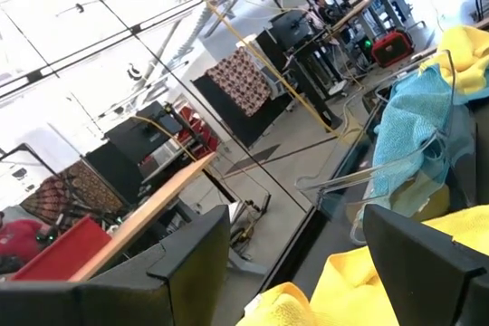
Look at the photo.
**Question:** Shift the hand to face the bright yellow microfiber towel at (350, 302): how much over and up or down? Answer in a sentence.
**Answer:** For the TCP to aim directly at the bright yellow microfiber towel at (350, 302), the required in-plane correction is 5.3 cm right and 14.2 cm down.

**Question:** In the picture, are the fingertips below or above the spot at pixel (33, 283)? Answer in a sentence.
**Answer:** The fingertips appear above the spot at pixel (33, 283) in the picture.

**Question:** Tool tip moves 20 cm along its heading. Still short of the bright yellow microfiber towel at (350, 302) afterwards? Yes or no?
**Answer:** No.

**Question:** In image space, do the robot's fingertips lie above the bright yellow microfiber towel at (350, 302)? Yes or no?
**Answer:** Yes.

